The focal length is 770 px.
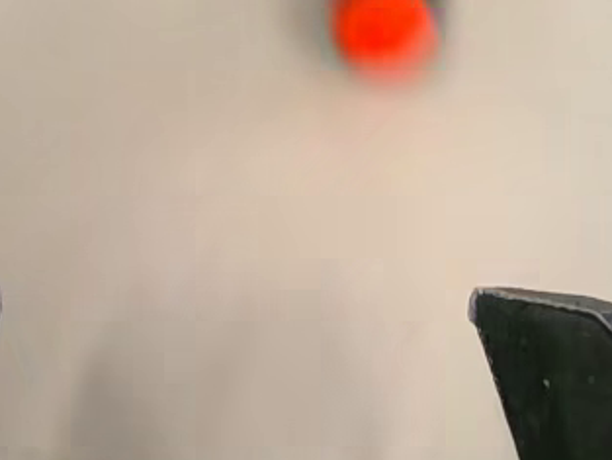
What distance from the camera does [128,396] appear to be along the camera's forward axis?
0.122 m

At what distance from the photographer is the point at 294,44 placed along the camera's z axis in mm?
181

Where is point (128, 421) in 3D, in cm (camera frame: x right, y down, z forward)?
(-2.8, 3.0, 11.9)

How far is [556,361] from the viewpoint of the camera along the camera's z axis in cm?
9.1

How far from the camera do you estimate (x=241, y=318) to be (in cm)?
13.4

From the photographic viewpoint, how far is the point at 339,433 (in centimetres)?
12.1

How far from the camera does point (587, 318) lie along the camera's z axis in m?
0.084

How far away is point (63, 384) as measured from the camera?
0.120 m

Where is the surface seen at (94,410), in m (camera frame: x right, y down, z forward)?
(-0.033, 0.028, 0.119)

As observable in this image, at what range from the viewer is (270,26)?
18.4cm

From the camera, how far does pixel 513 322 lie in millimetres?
101
